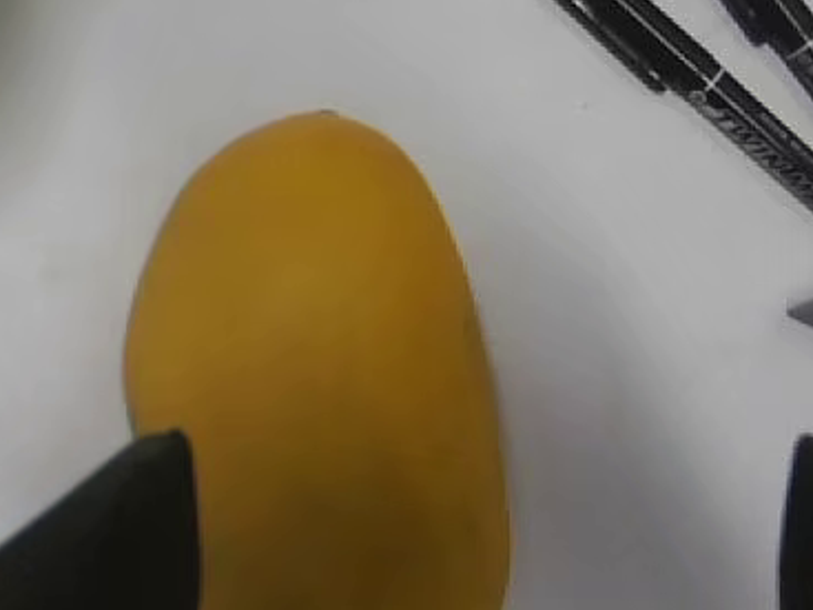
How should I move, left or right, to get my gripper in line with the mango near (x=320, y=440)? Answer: left
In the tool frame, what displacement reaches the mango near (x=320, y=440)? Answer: 0.027 metres left, 0.023 metres down and 0.057 metres forward
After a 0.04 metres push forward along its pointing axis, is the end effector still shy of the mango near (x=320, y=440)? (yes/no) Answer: yes
